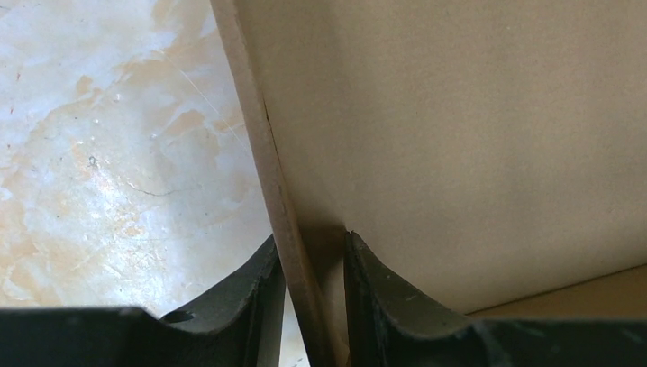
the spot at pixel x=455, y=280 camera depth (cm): 16.1
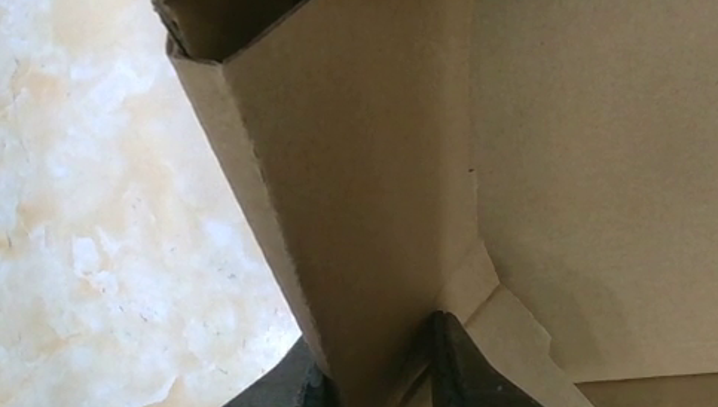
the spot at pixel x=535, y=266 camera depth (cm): 18.2
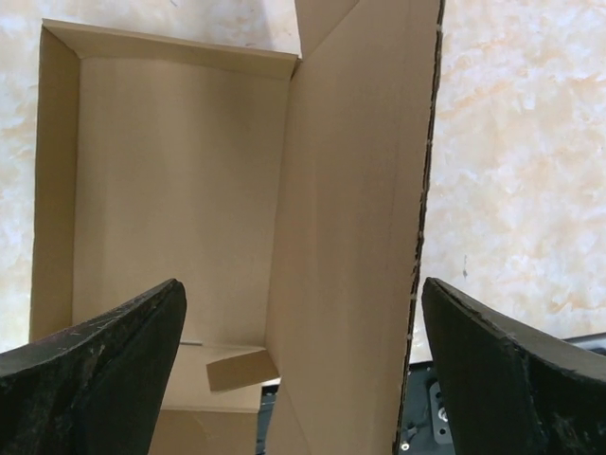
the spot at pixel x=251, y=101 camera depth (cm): 36.6
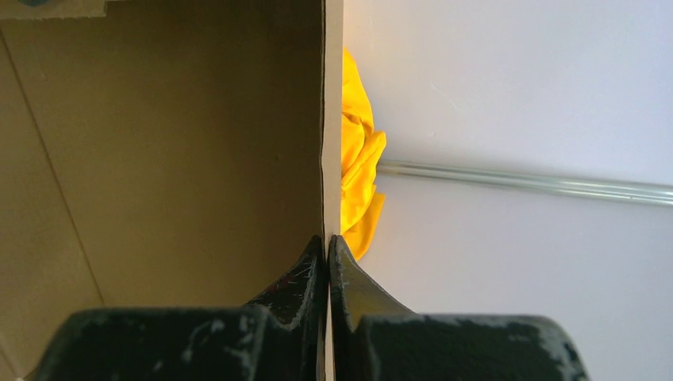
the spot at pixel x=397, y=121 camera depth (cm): 77.2
